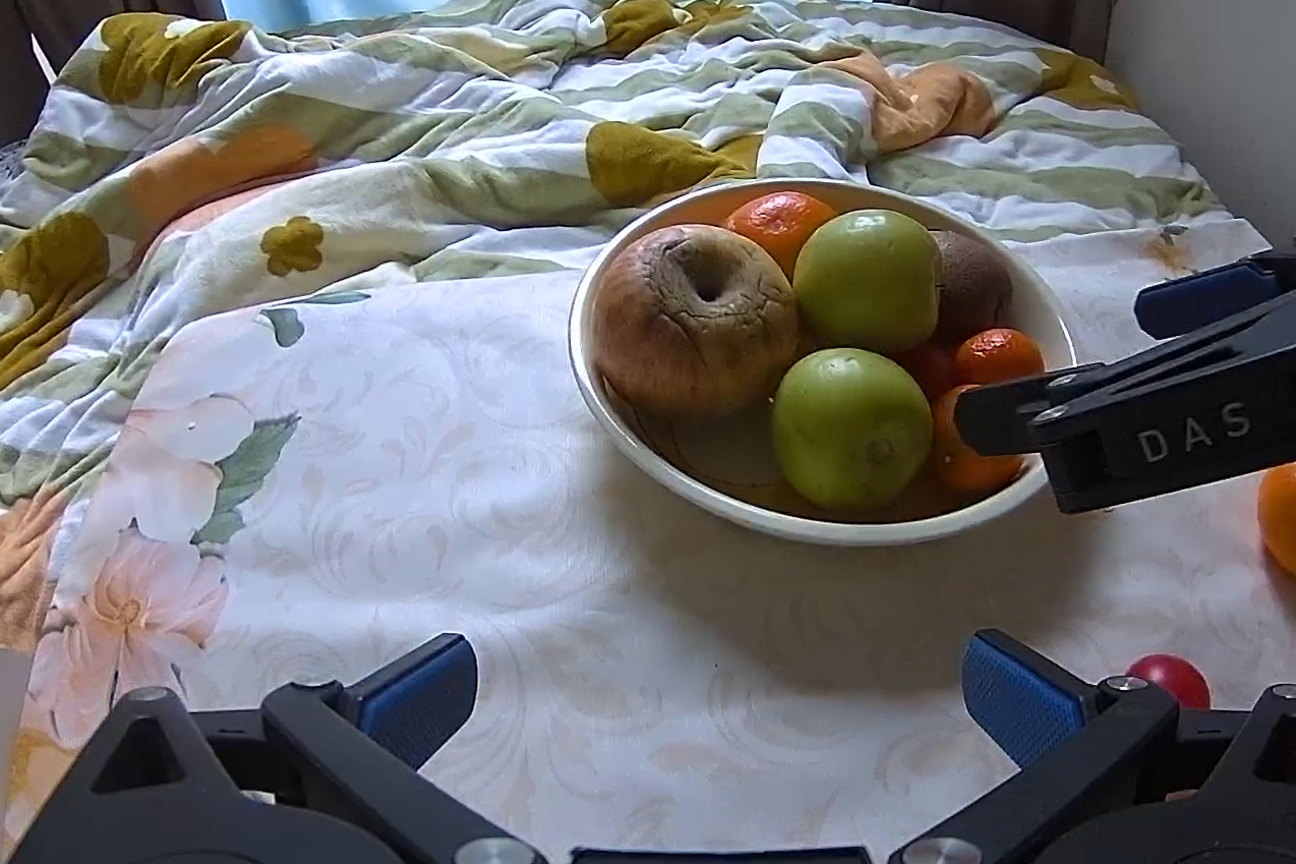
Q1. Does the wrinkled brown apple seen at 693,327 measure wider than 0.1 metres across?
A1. No.

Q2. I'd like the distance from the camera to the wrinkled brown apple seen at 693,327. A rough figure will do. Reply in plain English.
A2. The wrinkled brown apple seen at 693,327 has a depth from the camera of 0.23 metres.

